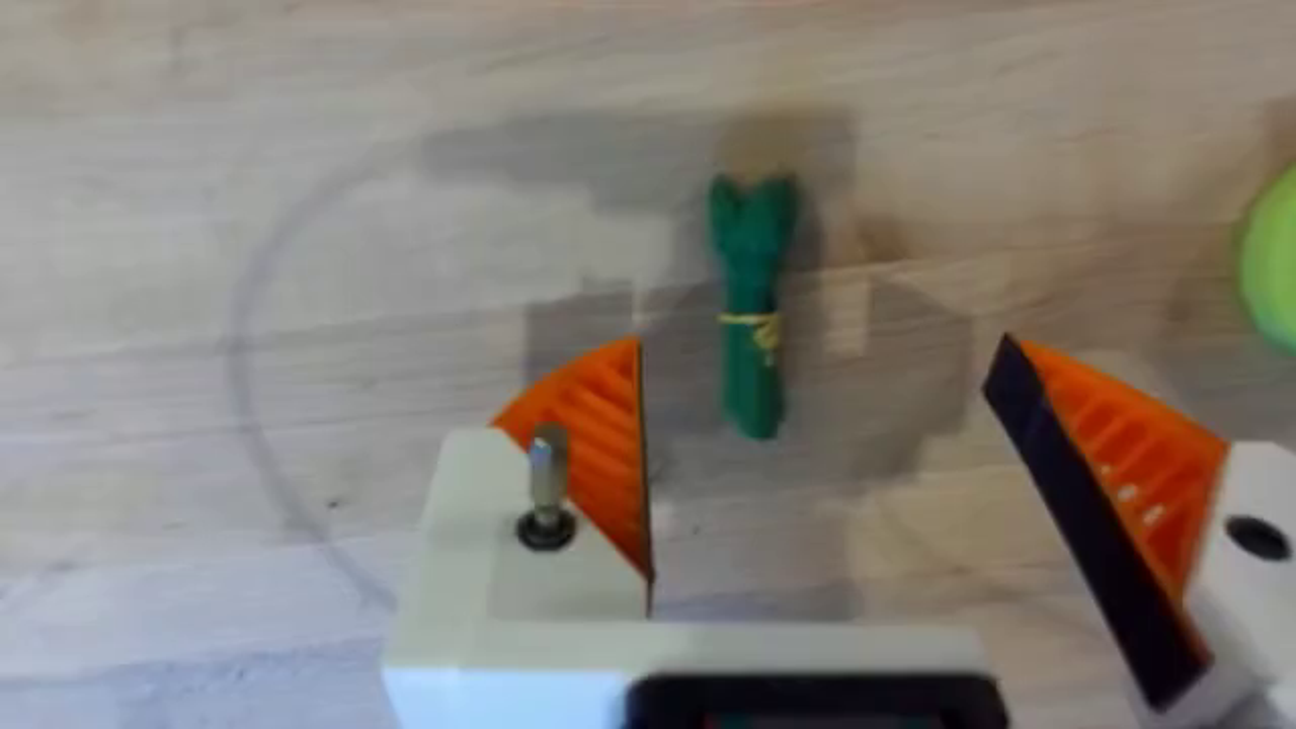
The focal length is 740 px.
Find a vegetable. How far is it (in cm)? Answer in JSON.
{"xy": [750, 302], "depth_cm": 27.9}
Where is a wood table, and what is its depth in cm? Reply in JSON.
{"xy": [246, 244], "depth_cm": 28.7}
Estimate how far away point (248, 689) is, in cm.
31.2
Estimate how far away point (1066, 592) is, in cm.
31.4
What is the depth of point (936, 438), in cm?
30.4
